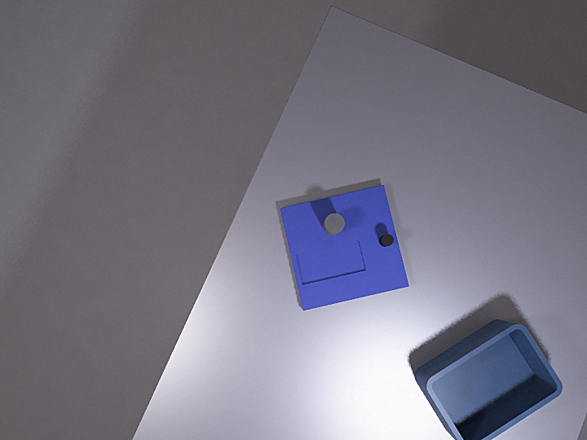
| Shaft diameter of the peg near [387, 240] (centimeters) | 1.8 centimetres |
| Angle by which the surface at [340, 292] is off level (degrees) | 0 deg |
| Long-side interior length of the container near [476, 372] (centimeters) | 15.4 centimetres |
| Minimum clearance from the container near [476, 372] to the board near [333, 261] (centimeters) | 11.5 centimetres |
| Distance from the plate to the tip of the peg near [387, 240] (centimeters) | 2.4 centimetres |
